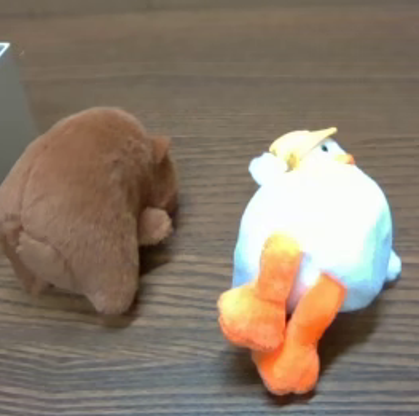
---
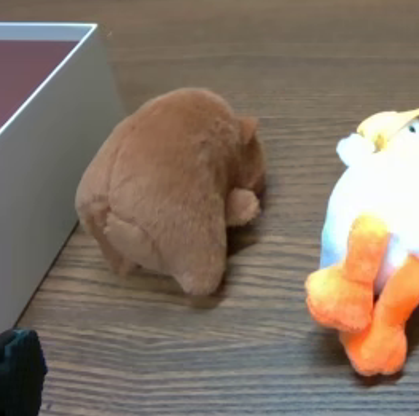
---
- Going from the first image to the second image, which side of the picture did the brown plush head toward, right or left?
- Right
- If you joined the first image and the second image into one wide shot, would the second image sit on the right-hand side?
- No
